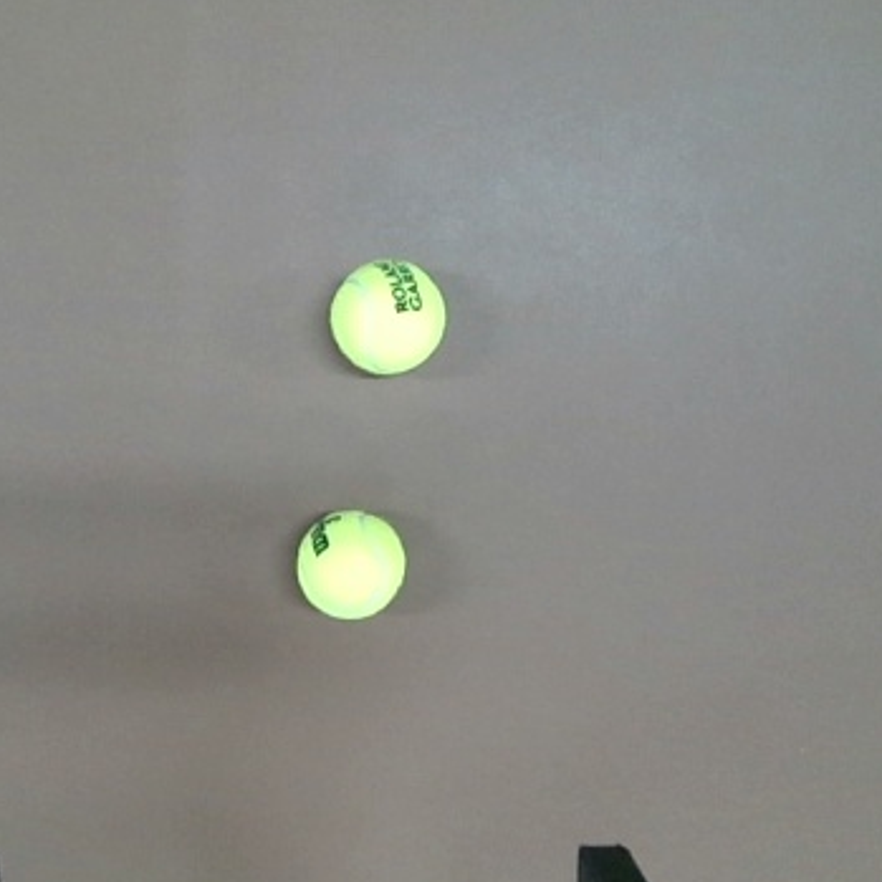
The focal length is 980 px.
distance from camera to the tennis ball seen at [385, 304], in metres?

0.560m

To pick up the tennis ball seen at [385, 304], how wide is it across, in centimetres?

6.6cm

